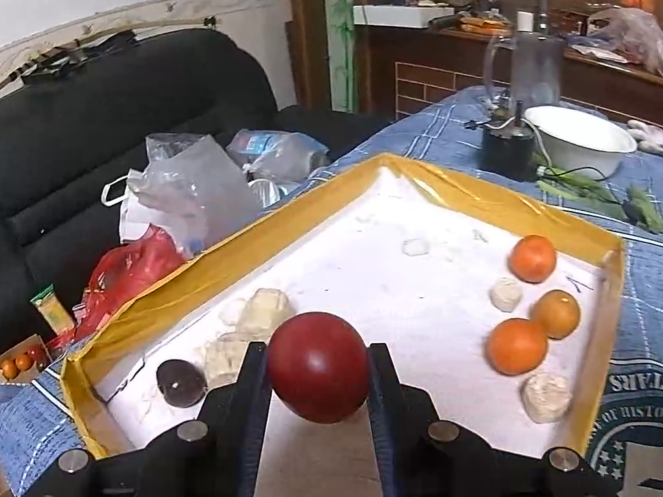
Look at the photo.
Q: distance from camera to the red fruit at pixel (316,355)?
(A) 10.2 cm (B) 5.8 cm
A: (A) 10.2 cm
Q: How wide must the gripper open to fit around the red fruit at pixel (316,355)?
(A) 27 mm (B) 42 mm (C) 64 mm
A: (A) 27 mm
